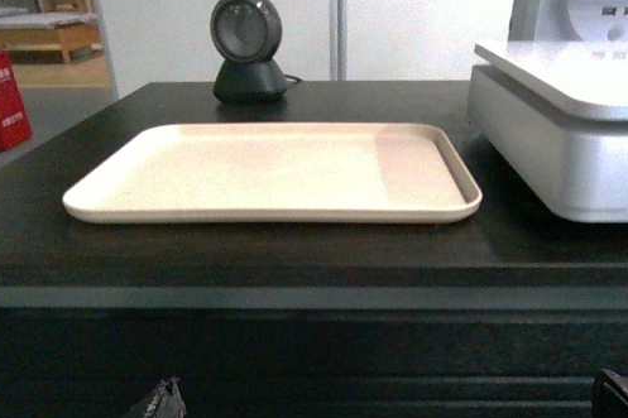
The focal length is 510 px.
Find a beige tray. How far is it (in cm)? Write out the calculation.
Location: (182, 173)
Endpoints: (91, 173), (468, 173)
Apparent span = 468 - 91 = 377 px
Physical span: about 30.4 cm
Depth = focal length * physical span / apparent span = 510 * 30.4 / 377 = 41.1 cm
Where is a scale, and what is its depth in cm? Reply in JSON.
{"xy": [614, 129], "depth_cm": 29.0}
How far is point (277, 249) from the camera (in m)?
0.326
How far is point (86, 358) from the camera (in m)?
0.338
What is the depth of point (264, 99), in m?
0.666
